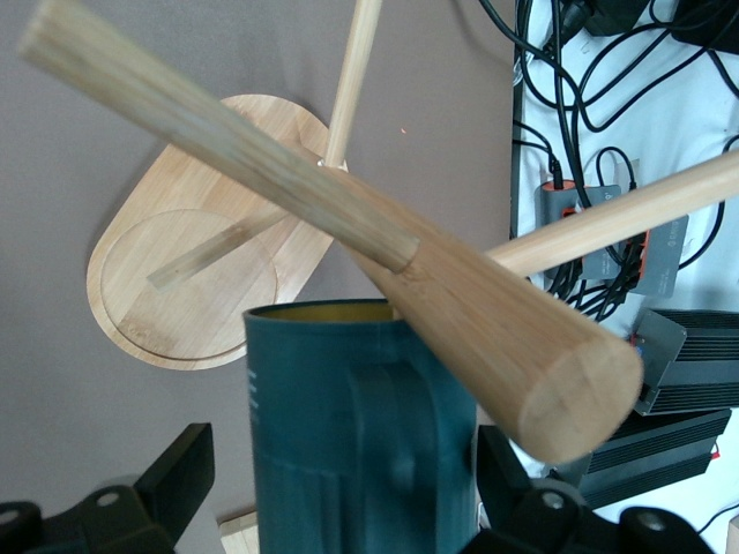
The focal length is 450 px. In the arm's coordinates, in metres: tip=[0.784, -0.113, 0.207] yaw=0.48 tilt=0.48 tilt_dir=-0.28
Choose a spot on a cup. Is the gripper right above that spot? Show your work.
Cup: pixel (359, 428)
Going straight down, the gripper lands at: (264, 266)
Gap right in the picture ≈ -0.006 m, ignoring height (the point only appears right of the landing spot because of the viewpoint)
Gap up in the picture ≈ 0.044 m, ignoring height (the point only appears below the landing spot because of the viewpoint)
Picture right, in the arm's axes = (cos(yaw), sin(yaw)) = (cos(0.48), sin(0.48)) = (0.887, 0.462)
Picture up, in the arm's axes = (-sin(yaw), cos(yaw)) = (-0.462, 0.887)
Move = gap right * picture right + gap up * picture up = -0.006 * (0.887, 0.462) + 0.044 * (-0.462, 0.887) = (-0.026, 0.036) m
Target = tip + move = (0.784, -0.113) + (-0.026, 0.036) = (0.758, -0.077) m
Length of the move = sqrt((-0.026)^2 + 0.036^2) = 0.044 m
Lined up (within 0.02 m)? 0.044 >= 0.02, so no
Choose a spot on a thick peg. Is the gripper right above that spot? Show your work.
Thick peg: pixel (462, 301)
Going straight down, the gripper lands at: (264, 266)
Gap right in the picture ≈ 0.009 m
Gap up in the picture ≈ 0.084 m, ignoring height (the point only appears below the landing spot because of the viewpoint)
Picture right, in the arm's axes = (cos(yaw), sin(yaw)) = (cos(0.48), sin(0.48)) = (0.887, 0.462)
Picture up, in the arm's axes = (-sin(yaw), cos(yaw)) = (-0.462, 0.887)
Move = gap right * picture right + gap up * picture up = 0.009 * (0.887, 0.462) + 0.084 * (-0.462, 0.887) = (-0.031, 0.079) m
Target = tip + move = (0.784, -0.113) + (-0.031, 0.079) = (0.753, -0.034) m
Length of the move = sqrt((-0.031)^2 + 0.079^2) = 0.085 m
Lined up (within 0.02 m)? 0.085 >= 0.02, so no
